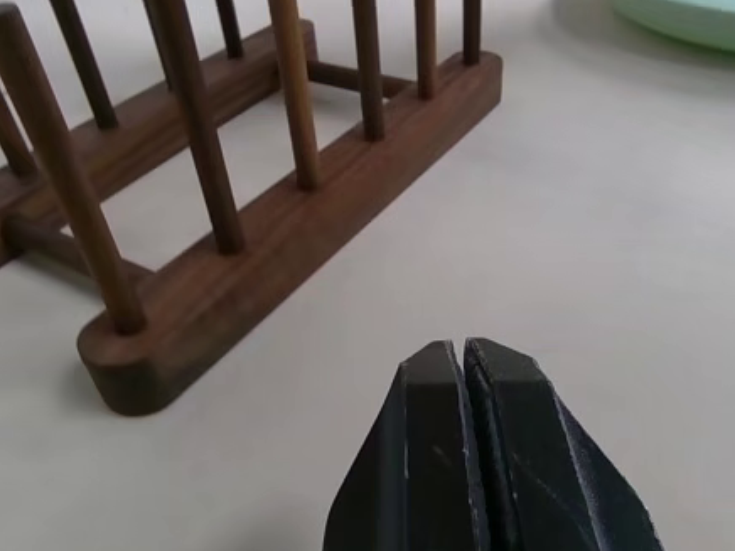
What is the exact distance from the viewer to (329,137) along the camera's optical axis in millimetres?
284

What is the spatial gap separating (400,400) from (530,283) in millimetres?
131

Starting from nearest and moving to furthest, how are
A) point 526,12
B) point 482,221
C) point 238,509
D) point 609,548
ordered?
point 609,548 → point 238,509 → point 482,221 → point 526,12

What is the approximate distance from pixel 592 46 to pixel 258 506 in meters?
0.286

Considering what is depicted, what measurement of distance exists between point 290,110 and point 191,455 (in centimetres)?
10.3

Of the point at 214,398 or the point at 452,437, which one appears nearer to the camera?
the point at 452,437

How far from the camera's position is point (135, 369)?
16.5 cm

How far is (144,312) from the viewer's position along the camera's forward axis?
17.3cm

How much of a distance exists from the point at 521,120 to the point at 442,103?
0.042 meters

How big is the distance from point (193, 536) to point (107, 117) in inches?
7.01

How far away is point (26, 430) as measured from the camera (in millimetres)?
170

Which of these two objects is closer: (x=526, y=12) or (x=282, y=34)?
(x=282, y=34)

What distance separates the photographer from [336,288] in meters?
0.206

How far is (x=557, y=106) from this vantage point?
0.947ft

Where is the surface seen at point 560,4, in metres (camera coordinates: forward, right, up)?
(0.381, 0.111, 0.156)

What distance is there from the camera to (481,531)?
0.200ft

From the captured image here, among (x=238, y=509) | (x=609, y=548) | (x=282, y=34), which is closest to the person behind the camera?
(x=609, y=548)

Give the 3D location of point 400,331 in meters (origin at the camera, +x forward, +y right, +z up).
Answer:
(0.190, 0.010, -0.016)

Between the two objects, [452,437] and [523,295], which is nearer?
[452,437]

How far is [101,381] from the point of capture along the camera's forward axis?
168 mm

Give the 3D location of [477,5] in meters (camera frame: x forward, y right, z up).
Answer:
(0.271, 0.045, 0.109)

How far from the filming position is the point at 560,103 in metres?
0.291

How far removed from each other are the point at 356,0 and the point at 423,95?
0.185ft
